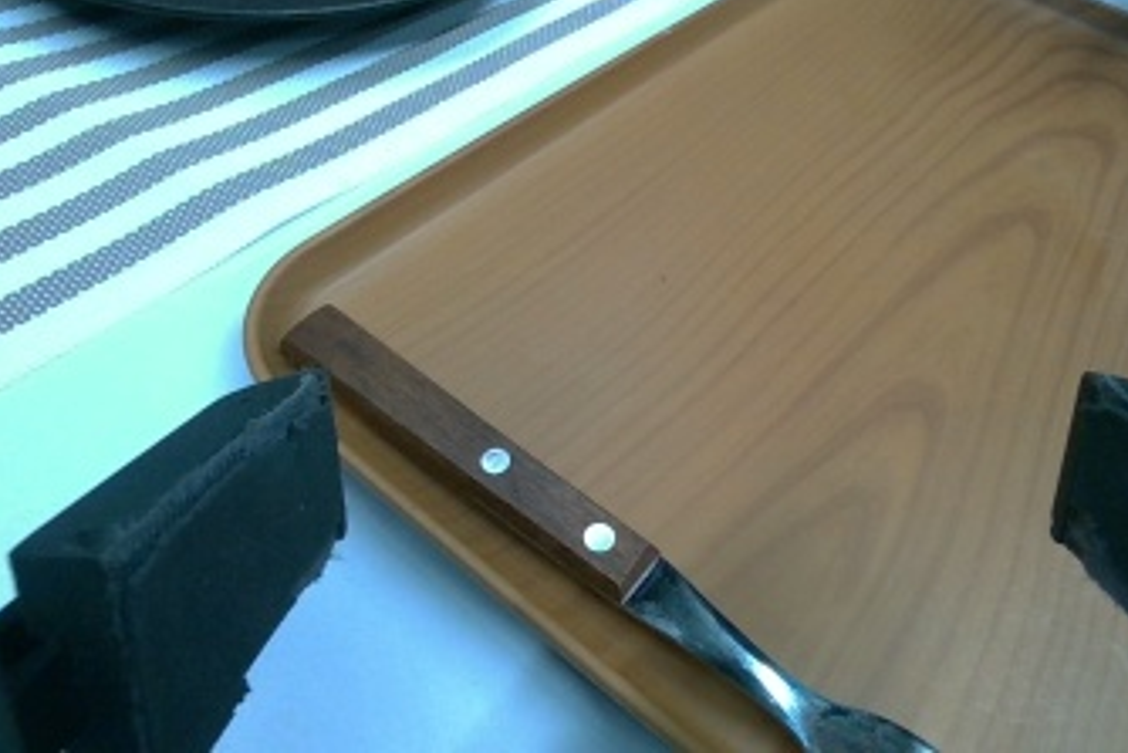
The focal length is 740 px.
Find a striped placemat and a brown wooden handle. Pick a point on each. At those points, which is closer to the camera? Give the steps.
Striped placemat: pixel (133, 136), depth ≈ 21.9 cm
Brown wooden handle: pixel (433, 430), depth ≈ 15.7 cm
Comparison: 15.7 < 21.9
Answer: brown wooden handle
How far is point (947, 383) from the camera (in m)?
0.196
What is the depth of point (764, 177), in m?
0.240
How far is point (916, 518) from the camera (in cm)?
16.9
